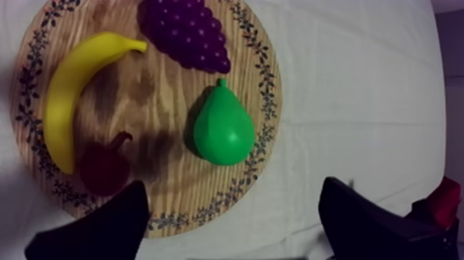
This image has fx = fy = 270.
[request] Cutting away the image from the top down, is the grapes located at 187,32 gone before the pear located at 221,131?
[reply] yes
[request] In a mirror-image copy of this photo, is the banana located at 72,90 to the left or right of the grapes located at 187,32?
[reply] right
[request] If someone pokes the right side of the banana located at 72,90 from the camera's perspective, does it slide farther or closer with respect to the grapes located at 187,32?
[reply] farther
